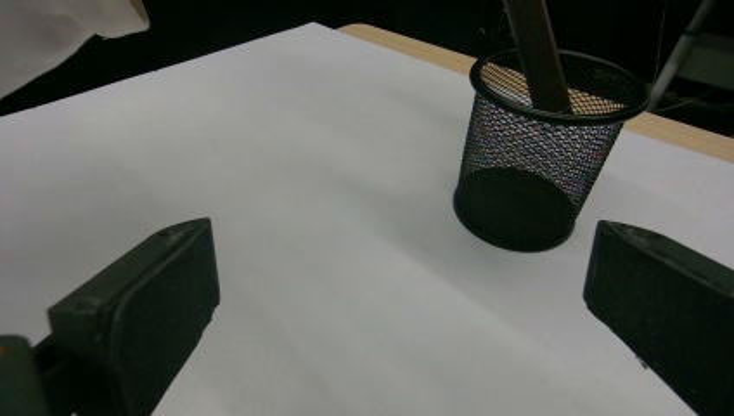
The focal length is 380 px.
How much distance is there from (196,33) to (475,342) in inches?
35.70

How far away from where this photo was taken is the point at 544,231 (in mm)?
230

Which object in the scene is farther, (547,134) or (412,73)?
(412,73)

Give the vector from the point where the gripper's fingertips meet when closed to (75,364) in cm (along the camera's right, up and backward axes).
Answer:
(-4.9, -1.5, 6.1)

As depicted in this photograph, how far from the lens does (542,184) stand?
20.4cm

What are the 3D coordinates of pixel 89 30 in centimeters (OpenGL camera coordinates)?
(-10.8, 6.9, -14.6)

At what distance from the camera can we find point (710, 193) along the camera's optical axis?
0.275 meters

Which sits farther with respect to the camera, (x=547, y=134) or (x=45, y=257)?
(x=45, y=257)

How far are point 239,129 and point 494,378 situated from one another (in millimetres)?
292

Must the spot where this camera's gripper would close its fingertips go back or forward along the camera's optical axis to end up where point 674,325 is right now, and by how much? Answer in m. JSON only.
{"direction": "back", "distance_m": 0.048}

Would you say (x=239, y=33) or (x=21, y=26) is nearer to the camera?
(x=21, y=26)

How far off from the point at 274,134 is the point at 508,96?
0.203 m

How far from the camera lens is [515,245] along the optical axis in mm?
237

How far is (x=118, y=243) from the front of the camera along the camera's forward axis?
0.814 ft

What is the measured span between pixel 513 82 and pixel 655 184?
5.89 inches

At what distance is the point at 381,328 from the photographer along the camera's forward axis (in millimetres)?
201

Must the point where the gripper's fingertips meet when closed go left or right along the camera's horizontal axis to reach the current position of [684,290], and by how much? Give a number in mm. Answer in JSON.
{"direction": "right", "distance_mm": 44}

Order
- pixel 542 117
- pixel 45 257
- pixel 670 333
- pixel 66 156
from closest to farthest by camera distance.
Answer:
pixel 670 333, pixel 542 117, pixel 45 257, pixel 66 156

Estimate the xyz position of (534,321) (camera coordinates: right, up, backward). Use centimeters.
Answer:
(9.1, -6.2, -20.3)

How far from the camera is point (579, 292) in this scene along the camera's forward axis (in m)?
0.216

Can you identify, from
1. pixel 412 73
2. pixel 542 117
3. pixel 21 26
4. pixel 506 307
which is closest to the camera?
pixel 21 26

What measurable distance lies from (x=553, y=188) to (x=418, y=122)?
17.4 centimetres

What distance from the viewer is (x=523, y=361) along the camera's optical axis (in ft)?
0.612

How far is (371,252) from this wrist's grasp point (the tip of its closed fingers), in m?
0.130

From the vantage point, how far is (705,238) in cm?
24.4

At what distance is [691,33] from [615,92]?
4.630ft

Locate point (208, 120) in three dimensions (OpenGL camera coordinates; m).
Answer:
(-0.152, 0.084, -0.363)
